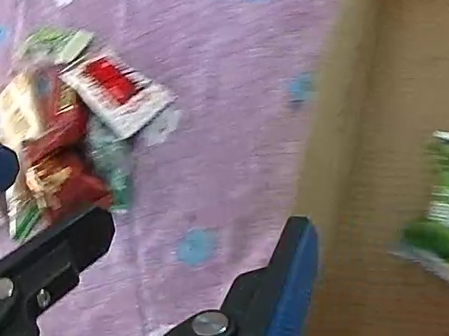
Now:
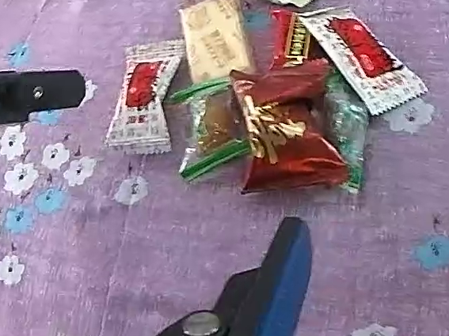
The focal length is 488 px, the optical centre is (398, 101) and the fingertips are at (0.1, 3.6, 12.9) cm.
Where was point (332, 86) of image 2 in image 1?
[92, 126]
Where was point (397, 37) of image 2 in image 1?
[149, 56]
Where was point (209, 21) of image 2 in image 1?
[12, 102]
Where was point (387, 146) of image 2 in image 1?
[147, 162]
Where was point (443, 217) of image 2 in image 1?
[197, 213]
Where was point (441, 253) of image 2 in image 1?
[199, 247]
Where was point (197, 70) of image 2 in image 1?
[10, 146]
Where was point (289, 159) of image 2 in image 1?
[67, 201]
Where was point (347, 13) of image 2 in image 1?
[102, 53]
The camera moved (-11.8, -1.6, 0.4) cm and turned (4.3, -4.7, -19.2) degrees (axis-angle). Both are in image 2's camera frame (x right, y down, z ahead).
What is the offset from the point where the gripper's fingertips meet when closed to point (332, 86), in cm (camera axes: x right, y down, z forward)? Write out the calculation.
Same point in image 1: (92, 126)
Lens distortion: too large to triangulate
Depth ≈ 24.7 cm
Right of the camera = (x - centre x) × depth / focal length = (332 - 398) × 24.7 / 488 = -3.3 cm
Down from the camera = (y - centre y) × depth / focal length = (86 - 101) × 24.7 / 488 = -0.8 cm
Offset = (right, down, depth) - fingertips = (-3.3, -0.8, 24.7) - (0.1, 3.6, 12.9) = (-3.4, -4.4, 11.8) cm
Between the fingers? no
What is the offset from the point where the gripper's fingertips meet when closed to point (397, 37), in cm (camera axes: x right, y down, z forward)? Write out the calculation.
Same point in image 1: (149, 56)
Lens distortion: too large to triangulate
Depth ≈ 28.4 cm
Right of the camera = (x - centre x) × depth / focal length = (397 - 398) × 28.4 / 488 = -0.1 cm
Down from the camera = (y - centre y) × depth / focal length = (37 - 101) × 28.4 / 488 = -3.7 cm
Offset = (right, down, depth) - fingertips = (-0.1, -3.7, 28.4) - (0.1, 3.6, 12.9) = (-0.2, -7.3, 15.5) cm
Between the fingers? no
